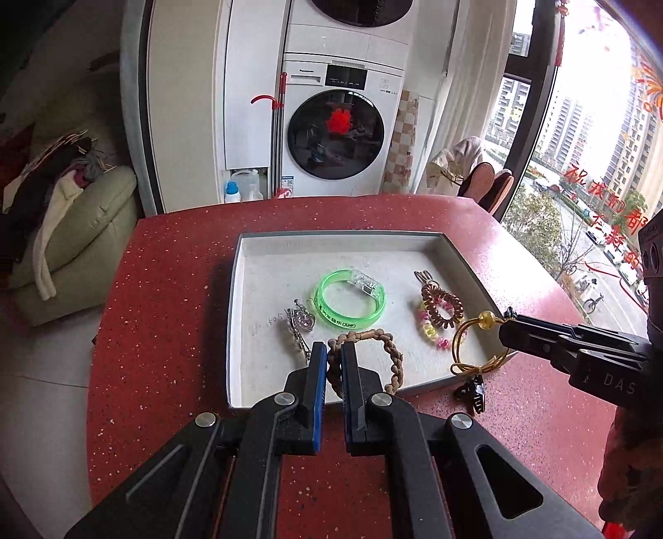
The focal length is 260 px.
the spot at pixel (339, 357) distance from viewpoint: 119 mm
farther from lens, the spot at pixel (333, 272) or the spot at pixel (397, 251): The spot at pixel (397, 251)
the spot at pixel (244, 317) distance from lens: 251 mm
